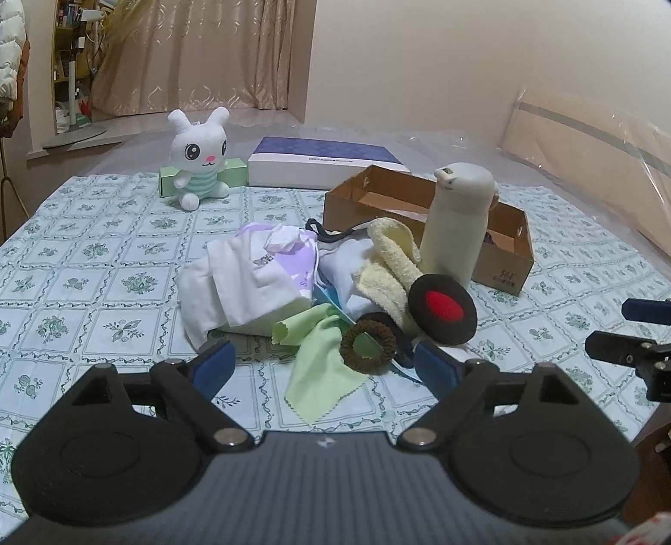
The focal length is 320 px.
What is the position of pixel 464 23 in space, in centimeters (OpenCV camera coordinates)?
(68.7, -128.7, 119.7)

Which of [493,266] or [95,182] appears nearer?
[493,266]

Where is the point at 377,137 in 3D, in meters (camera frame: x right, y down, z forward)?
(0.178, -0.556, 1.237)

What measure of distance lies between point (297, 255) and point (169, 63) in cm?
204.6

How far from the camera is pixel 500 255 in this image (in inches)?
16.12

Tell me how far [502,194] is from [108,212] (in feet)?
3.164

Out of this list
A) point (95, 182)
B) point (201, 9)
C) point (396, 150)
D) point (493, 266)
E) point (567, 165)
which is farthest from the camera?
point (201, 9)

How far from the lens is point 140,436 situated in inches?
2.08

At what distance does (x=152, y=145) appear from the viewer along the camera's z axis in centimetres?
87.4

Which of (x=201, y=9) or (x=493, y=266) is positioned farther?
(x=201, y=9)

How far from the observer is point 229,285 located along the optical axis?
25.5 centimetres

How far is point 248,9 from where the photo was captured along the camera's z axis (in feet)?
4.838

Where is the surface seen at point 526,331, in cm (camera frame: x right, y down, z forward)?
(24.9, 7.8, 36.1)

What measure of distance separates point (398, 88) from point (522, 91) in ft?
2.733

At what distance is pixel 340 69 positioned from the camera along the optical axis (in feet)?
4.090

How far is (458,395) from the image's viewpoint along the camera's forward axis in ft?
0.253

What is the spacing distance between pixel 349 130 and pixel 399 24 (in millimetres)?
625

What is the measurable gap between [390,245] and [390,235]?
0.012 metres

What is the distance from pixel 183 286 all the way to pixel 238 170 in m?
0.423

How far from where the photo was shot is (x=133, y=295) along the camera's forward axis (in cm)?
33.0

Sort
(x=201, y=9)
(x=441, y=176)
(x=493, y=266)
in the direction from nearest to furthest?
(x=441, y=176)
(x=493, y=266)
(x=201, y=9)

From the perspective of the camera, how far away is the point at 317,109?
1339 millimetres

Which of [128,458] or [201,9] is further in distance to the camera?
[201,9]
